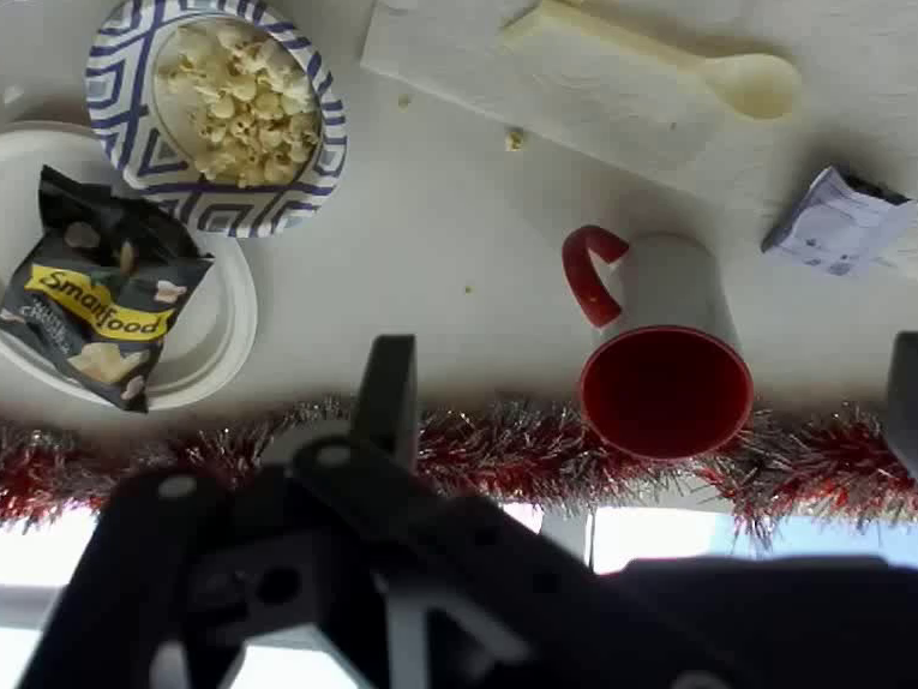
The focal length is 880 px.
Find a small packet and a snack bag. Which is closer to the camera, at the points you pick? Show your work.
Small packet: at (834, 227), depth: about 49.5 cm
Snack bag: at (96, 294), depth: about 55.7 cm
Comparison: 49.5 < 55.7
Answer: small packet
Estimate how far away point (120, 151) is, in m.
0.521
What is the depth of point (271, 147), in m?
0.534
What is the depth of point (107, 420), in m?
0.700
